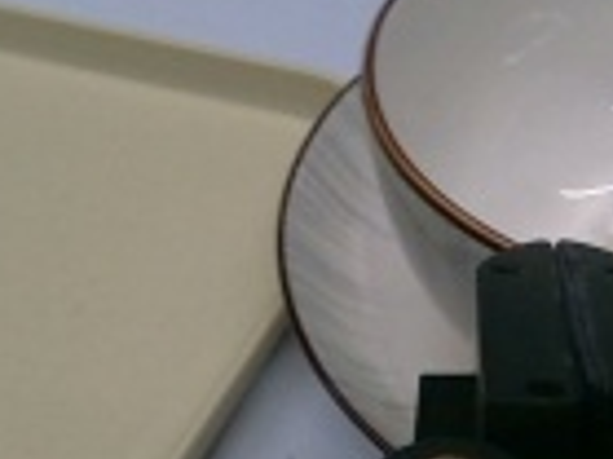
The distance between the camera and the spot at pixel (178,346) comes out to 8.5 inches.
Of the two, the spot at pixel (434,214) and the spot at pixel (487,214), the one nearest the camera is the spot at pixel (434,214).
The distance from the camera to the spot at pixel (209,293) is 9.0 inches.
The actual distance between the spot at pixel (522,112) and the spot at pixel (496,161) is close to 0.5 inches.
From the lens, the spot at pixel (522,112) is about 7.6 inches away.
The image puts the spot at pixel (496,161) at a depth of 7.4 inches.
